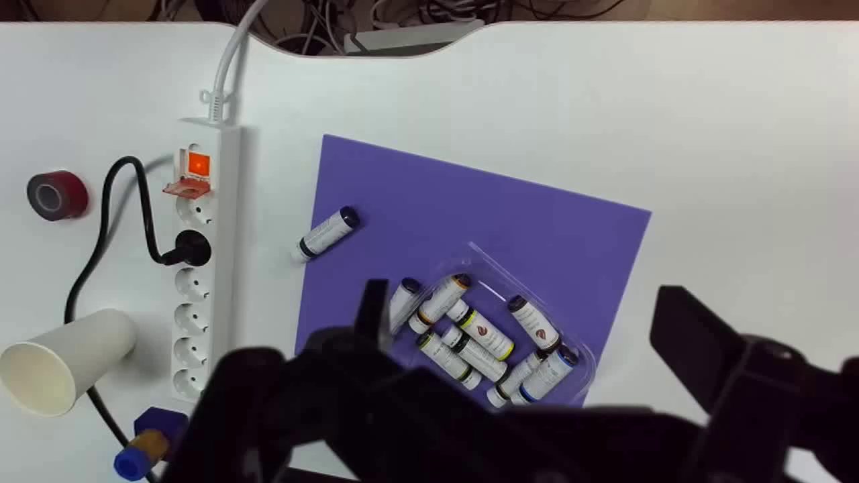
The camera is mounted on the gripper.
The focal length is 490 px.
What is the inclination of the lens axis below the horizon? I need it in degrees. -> around 71°
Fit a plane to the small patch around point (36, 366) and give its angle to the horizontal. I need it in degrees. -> around 13°
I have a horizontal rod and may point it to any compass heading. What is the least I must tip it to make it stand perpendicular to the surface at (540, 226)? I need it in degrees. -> around 88°
